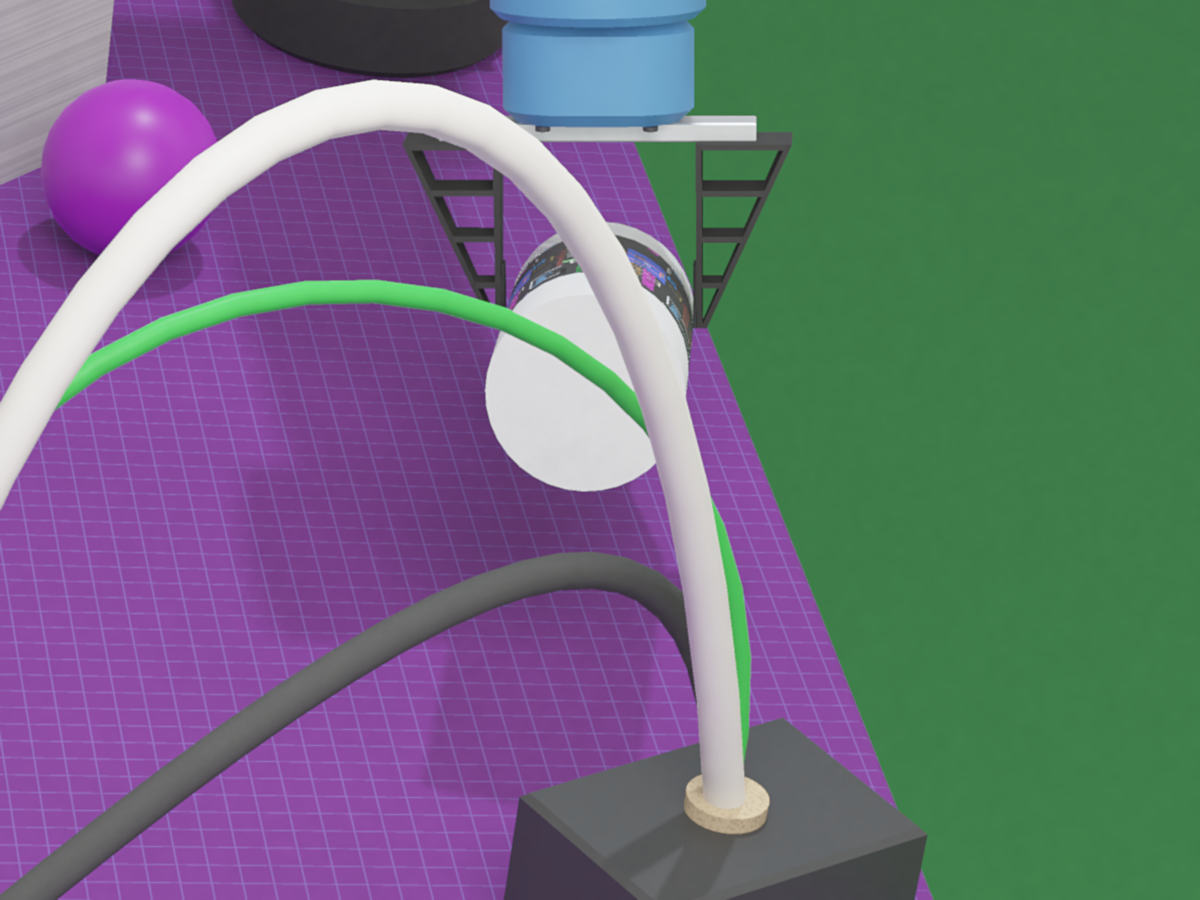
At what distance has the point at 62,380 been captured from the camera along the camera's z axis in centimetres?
130.5

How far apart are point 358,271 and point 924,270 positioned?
2119 millimetres

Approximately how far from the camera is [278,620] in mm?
1722

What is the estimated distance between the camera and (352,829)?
63.97 inches

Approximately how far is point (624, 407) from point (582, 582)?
54 millimetres

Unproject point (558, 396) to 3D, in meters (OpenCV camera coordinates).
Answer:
(-0.012, -0.016, 1.634)

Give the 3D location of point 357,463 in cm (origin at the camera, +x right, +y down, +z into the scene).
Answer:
(-8.1, 0.4, 181.5)

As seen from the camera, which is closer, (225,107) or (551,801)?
(551,801)

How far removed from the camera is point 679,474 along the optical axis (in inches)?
57.74

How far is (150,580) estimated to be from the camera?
1.73 m

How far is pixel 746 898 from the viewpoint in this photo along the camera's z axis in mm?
1534

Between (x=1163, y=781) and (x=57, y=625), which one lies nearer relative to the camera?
(x=57, y=625)

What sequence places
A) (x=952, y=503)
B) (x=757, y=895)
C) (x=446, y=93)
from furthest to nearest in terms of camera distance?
(x=952, y=503) → (x=757, y=895) → (x=446, y=93)

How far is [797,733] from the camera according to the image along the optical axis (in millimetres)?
1606

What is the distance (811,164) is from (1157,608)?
64.3 cm

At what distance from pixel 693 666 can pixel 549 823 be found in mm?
66

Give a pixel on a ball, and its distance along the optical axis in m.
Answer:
(118, 157), 1.876 m

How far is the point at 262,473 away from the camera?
5.908 ft
